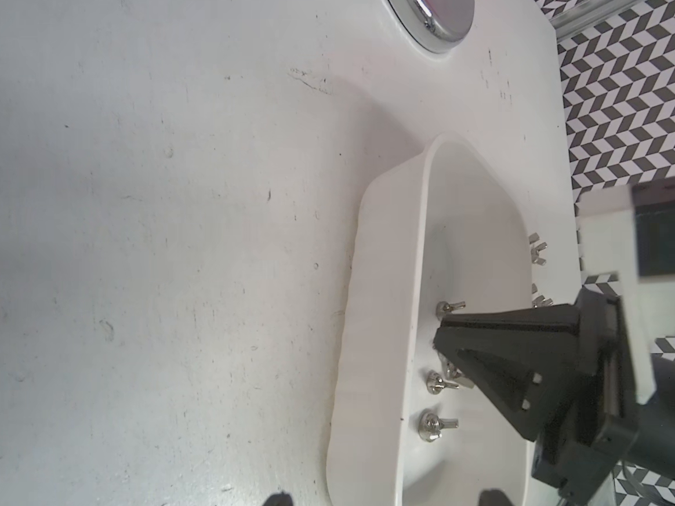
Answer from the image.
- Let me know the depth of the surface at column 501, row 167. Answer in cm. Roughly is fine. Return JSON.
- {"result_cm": 46}
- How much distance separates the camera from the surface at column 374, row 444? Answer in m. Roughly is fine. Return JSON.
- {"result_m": 0.19}
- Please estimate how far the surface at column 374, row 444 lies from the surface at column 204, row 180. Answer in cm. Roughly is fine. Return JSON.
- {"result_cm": 15}
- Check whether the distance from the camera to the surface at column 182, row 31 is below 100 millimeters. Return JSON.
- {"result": false}
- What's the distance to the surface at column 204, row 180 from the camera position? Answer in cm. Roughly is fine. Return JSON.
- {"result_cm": 20}
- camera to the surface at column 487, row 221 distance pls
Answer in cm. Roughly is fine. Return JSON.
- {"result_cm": 33}
